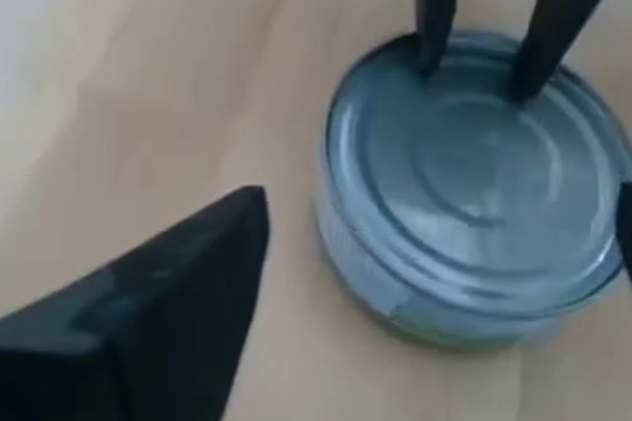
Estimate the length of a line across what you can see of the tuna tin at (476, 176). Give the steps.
Actual size ≈ 9.2 cm
Edges: (445, 346), (503, 38)
Apparent size = √((503 - 445)² + (346 - 38)²) = 313 px
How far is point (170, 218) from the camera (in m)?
0.18
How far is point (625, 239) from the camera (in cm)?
10.4
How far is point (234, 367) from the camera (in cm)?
9.1
